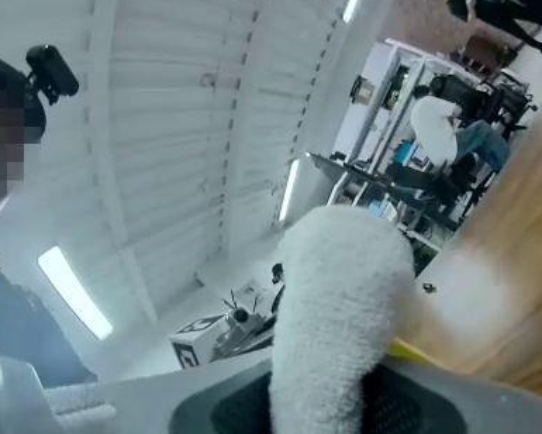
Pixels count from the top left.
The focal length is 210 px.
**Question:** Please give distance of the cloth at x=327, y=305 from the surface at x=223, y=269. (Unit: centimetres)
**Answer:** 362.1cm.

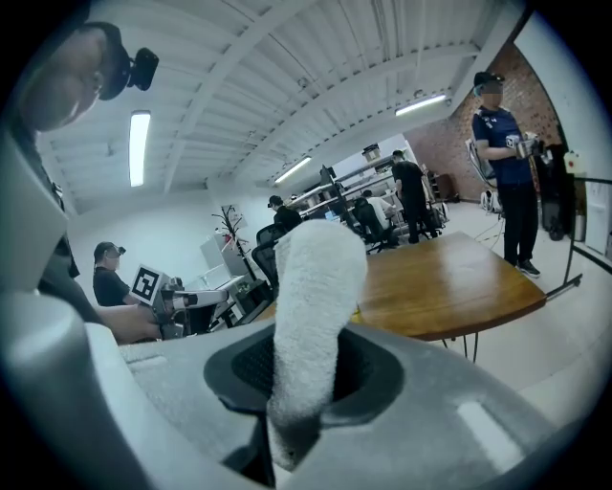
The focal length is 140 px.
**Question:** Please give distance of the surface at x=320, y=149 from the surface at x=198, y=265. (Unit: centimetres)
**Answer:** 386.0cm.

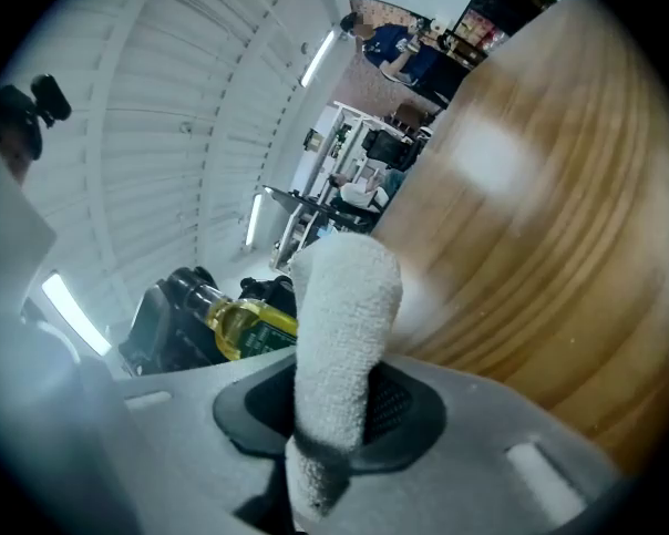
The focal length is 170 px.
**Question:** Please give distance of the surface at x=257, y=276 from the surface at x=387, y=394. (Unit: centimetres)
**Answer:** 392.3cm.

